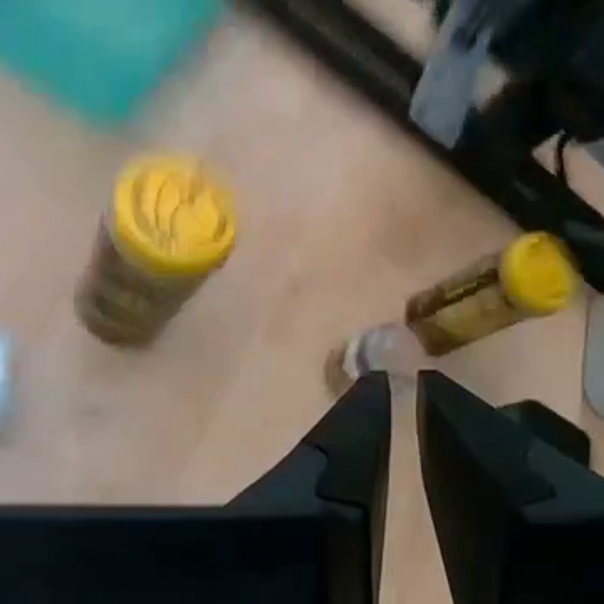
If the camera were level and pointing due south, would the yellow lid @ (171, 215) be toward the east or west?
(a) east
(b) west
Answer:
(a) east
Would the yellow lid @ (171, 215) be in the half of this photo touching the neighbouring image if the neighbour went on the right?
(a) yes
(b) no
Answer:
(b) no
